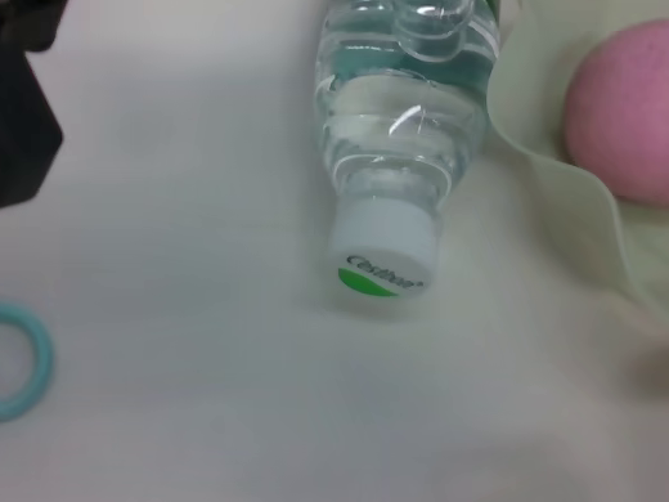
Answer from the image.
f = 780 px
Straight-line distance, the point at (174, 328) to the point at (377, 460)? (in inches)
Answer: 2.8
Of the point at (251, 68) and the point at (174, 328), which lies nearer to the camera?
Answer: point at (174, 328)
Report the depth value at the point at (75, 328). (in inches)
Answer: 8.9
